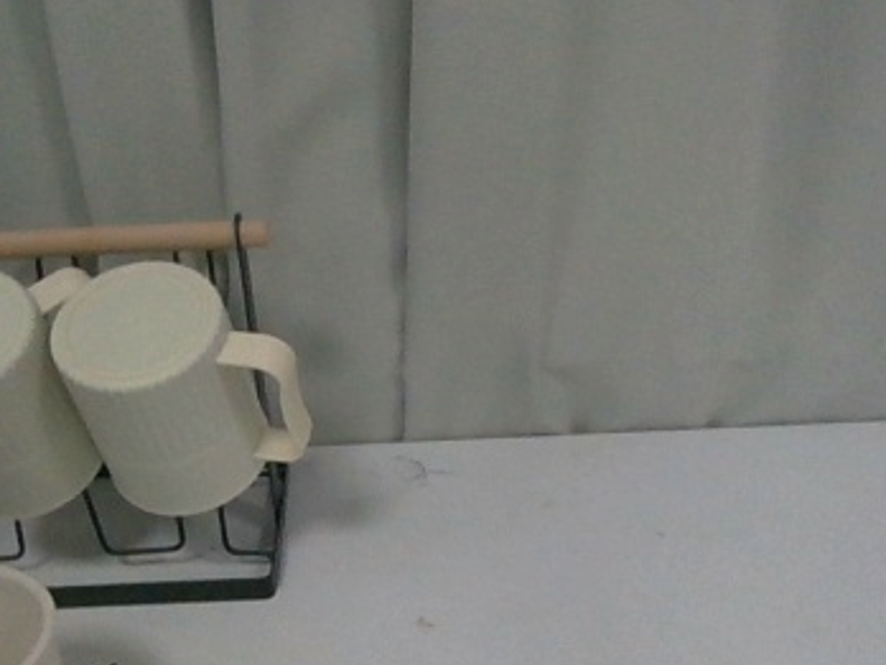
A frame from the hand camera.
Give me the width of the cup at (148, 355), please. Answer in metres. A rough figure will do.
My estimate is 0.09 m.
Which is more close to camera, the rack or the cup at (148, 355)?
Pretty sure it's the cup.
